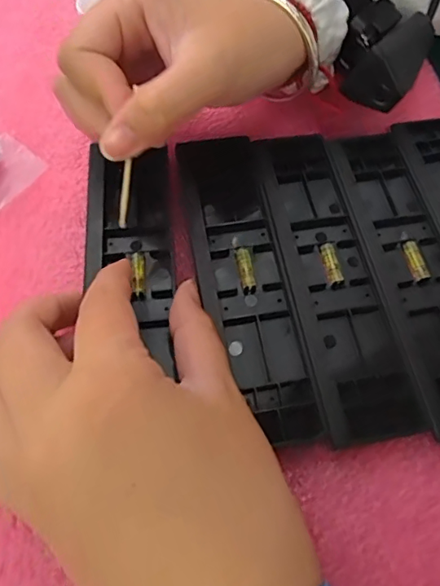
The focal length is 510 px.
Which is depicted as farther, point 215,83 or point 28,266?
point 28,266

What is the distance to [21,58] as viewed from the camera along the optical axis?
307 mm

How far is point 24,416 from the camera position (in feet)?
0.565

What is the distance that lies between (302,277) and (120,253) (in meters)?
0.089

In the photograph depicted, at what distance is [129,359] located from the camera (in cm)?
16.9

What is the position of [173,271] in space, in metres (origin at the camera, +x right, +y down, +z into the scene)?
(-0.022, -0.012, 0.251)

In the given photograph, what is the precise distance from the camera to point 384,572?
21.1cm

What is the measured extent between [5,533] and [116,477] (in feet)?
0.256

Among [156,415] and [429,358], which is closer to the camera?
[156,415]

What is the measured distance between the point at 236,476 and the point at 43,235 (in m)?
0.154

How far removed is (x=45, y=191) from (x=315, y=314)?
0.154 m

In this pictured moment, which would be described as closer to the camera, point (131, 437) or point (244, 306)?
point (131, 437)

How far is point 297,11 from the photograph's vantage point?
235 mm

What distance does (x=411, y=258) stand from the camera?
0.258m

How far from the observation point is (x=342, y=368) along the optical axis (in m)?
0.229

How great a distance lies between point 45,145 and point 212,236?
0.364 feet

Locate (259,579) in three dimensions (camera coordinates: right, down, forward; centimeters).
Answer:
(1.1, 7.7, 15.9)

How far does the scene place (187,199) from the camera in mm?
267

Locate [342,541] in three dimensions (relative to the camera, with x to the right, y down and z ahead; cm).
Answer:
(4.6, 9.0, 21.4)

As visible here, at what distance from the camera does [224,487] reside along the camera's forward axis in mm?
169

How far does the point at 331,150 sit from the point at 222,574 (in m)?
0.210

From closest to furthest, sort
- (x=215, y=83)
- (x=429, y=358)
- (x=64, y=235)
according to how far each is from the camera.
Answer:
(x=215, y=83)
(x=429, y=358)
(x=64, y=235)

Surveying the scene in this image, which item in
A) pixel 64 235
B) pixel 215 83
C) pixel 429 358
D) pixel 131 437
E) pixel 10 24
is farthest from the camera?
pixel 10 24
